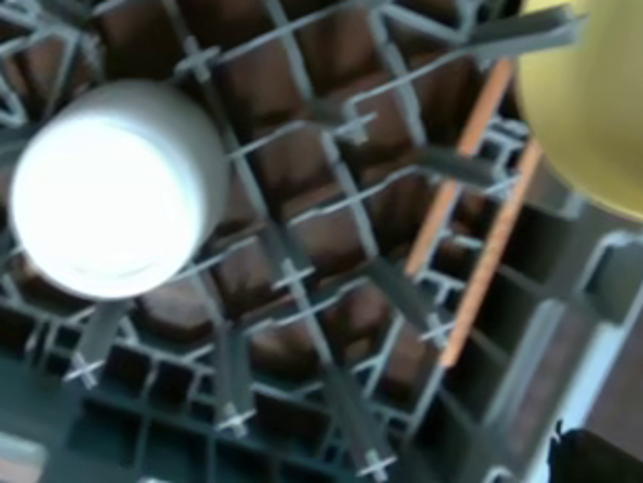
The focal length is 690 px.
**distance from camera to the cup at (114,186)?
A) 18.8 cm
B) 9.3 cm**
A)

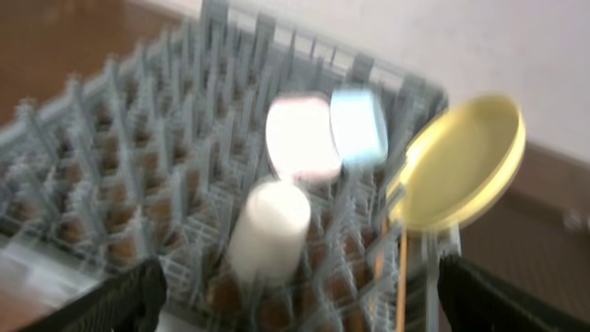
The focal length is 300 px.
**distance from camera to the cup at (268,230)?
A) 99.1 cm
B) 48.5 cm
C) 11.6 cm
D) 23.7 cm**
D)

